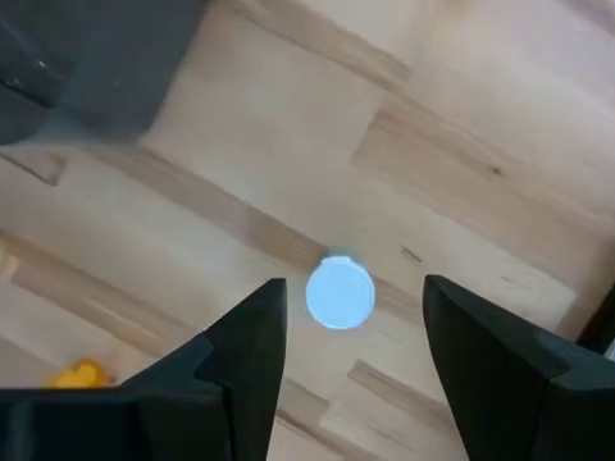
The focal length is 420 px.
Give the distance from the end effector fingertips to the white-capped bottle at 340,293.
4.5 cm.
